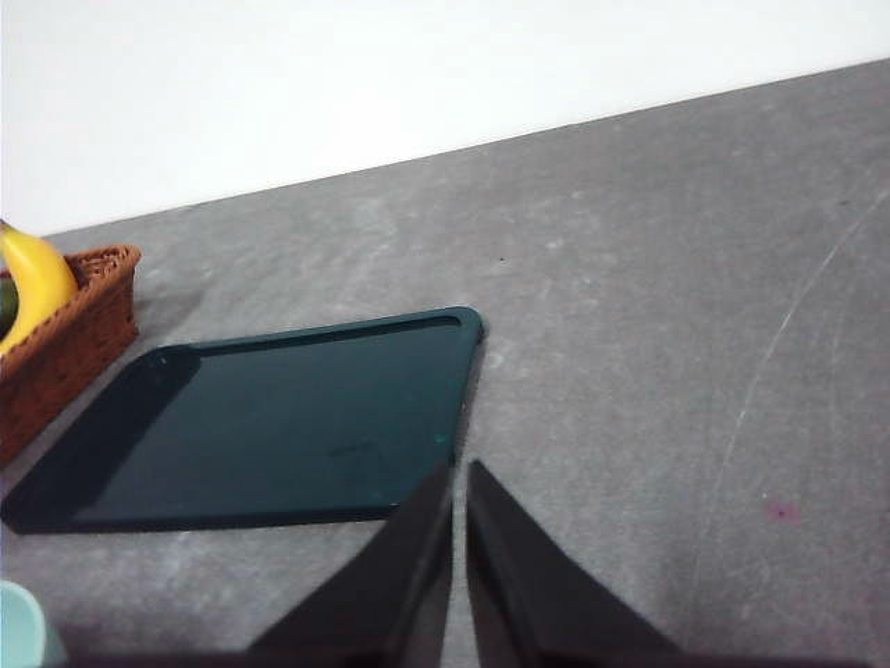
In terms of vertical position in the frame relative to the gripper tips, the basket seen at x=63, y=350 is further up.
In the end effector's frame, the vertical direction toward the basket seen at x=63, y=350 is down.
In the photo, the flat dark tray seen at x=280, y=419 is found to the left of the gripper.
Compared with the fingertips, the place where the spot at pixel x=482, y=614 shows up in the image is lower.
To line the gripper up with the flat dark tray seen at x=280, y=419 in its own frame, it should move 10.2 cm left and 10.7 cm down.
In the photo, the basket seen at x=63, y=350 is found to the left of the gripper.
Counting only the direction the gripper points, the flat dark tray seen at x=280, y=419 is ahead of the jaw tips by 21.7 cm.
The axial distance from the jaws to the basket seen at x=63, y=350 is 29.9 cm.
